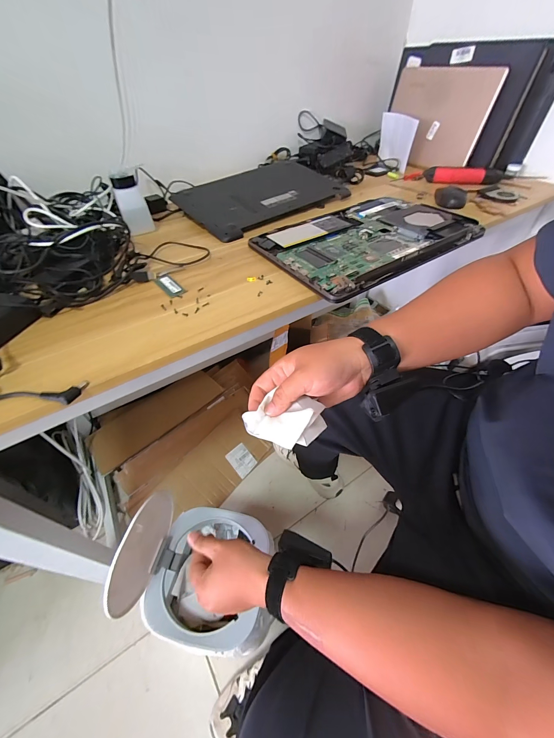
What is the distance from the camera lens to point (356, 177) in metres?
0.763

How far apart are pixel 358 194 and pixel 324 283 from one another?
452 mm

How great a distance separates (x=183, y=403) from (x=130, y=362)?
2.266ft

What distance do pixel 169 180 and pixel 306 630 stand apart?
3.014 feet

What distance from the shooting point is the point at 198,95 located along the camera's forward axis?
0.764m

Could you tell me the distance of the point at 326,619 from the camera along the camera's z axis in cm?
28.3

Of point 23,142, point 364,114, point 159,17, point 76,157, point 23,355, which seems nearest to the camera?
point 23,355

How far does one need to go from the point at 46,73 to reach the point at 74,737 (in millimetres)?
1345

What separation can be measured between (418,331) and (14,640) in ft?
3.631

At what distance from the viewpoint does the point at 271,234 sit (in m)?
0.527

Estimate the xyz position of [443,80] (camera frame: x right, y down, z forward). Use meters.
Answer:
(0.420, -0.728, 0.722)

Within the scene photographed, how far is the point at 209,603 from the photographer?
0.344 meters

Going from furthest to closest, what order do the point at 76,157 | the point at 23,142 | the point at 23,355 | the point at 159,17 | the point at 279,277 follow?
the point at 76,157, the point at 23,142, the point at 159,17, the point at 279,277, the point at 23,355

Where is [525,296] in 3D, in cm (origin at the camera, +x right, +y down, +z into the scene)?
(27.7, -8.1, 31.9)

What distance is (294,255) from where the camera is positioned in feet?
1.590

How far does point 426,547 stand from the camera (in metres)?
0.354

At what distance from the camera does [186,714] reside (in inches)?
24.48

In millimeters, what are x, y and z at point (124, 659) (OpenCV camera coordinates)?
(-354, 674, 664)

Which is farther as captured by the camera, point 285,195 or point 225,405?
point 225,405

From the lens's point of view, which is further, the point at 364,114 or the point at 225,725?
the point at 364,114

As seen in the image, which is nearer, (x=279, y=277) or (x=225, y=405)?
(x=279, y=277)

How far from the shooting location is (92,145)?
71.5 centimetres

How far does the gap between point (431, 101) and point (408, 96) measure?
2.60 inches
